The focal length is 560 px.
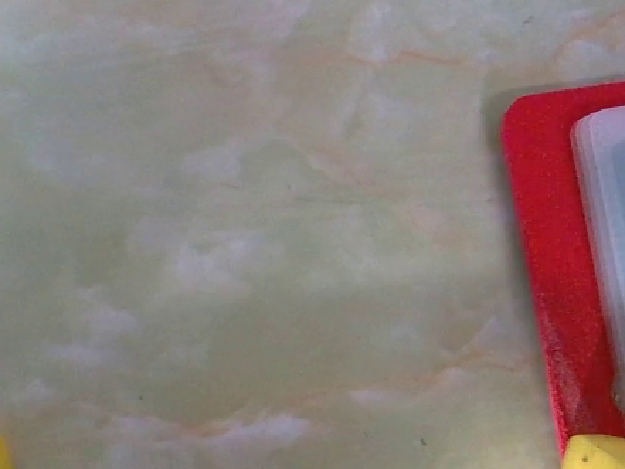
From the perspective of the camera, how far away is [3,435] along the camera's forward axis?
9.1 cm

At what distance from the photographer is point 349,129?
10.4 centimetres

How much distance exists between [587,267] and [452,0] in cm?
5.5

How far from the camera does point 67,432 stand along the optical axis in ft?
0.302

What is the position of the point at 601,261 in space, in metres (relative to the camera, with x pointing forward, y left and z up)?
(0.101, -0.051, -0.005)

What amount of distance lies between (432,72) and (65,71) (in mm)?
68

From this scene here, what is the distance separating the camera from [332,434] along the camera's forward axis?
0.096 m

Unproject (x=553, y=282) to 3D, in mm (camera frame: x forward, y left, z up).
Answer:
(100, -42, -9)

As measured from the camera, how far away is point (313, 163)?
102 mm

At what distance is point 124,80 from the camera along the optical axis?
0.332 feet

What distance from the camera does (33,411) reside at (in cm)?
9.2

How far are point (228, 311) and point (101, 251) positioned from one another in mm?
25

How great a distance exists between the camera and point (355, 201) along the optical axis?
102 mm

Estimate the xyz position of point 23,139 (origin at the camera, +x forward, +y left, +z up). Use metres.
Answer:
(0.098, 0.052, 0.017)

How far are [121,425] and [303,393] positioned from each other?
3.2 cm

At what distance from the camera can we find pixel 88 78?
0.330 ft

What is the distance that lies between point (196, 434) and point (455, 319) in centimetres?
5.0
